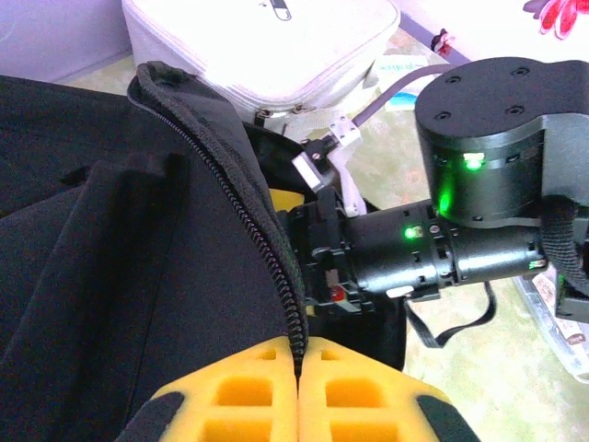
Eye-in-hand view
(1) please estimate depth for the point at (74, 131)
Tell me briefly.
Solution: It's about 304 mm away.
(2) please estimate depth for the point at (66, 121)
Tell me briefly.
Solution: It's about 302 mm away.
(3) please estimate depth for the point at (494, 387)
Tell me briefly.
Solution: It's about 331 mm away.
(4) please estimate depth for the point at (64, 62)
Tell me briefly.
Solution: It's about 409 mm away.
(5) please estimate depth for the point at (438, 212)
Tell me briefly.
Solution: It's about 188 mm away.
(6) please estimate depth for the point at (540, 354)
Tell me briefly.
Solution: It's about 355 mm away.
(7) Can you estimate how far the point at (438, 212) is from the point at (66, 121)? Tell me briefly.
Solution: ~301 mm
